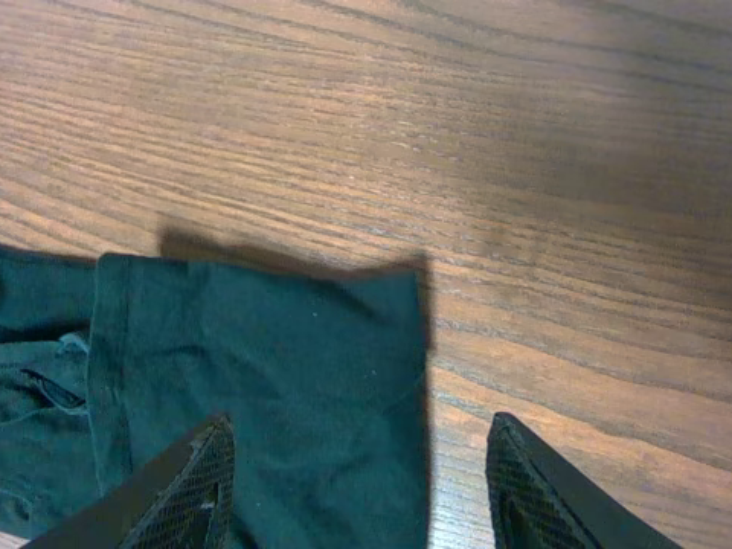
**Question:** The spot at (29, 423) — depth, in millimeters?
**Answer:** 270

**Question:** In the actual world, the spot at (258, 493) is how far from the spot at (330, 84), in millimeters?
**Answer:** 220

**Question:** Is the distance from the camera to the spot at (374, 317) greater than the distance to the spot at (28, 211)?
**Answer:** no

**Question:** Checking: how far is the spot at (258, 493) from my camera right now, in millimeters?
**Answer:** 248

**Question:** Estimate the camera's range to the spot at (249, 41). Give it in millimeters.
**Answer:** 286

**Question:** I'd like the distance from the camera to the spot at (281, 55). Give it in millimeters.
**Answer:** 282

